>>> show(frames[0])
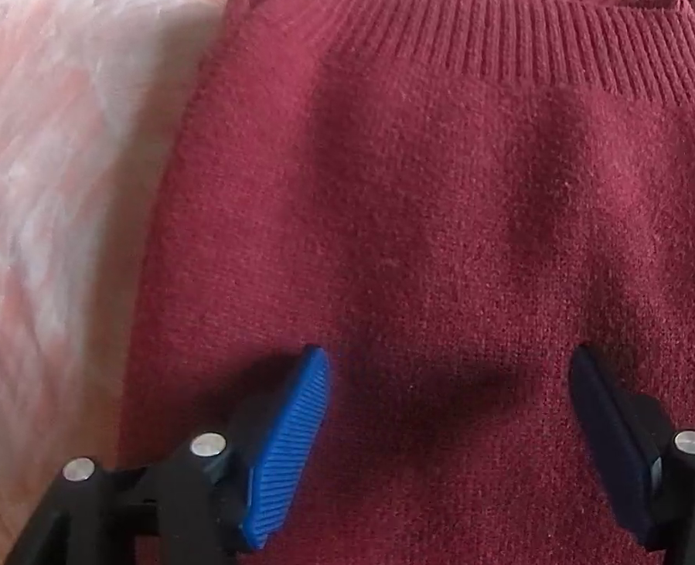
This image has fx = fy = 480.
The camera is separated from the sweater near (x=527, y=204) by 134 mm.
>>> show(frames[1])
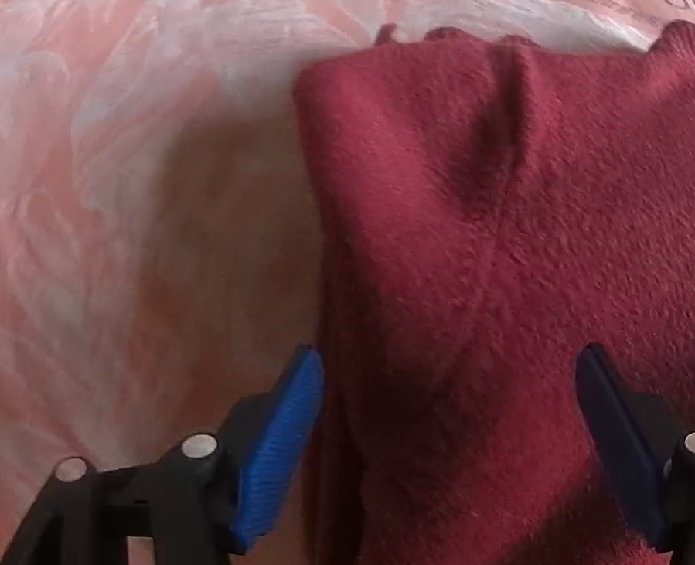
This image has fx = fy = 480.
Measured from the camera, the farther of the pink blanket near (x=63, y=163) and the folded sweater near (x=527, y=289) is the pink blanket.
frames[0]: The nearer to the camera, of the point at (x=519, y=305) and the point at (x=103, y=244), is the point at (x=519, y=305).
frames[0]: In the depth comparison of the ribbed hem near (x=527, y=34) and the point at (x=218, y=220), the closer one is the point at (x=218, y=220).
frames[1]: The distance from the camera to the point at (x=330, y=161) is 164 mm.
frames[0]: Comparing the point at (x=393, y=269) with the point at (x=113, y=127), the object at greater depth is the point at (x=113, y=127).
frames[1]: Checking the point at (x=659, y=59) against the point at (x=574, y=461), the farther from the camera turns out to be the point at (x=659, y=59).
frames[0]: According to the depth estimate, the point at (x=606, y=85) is 147 mm from the camera.
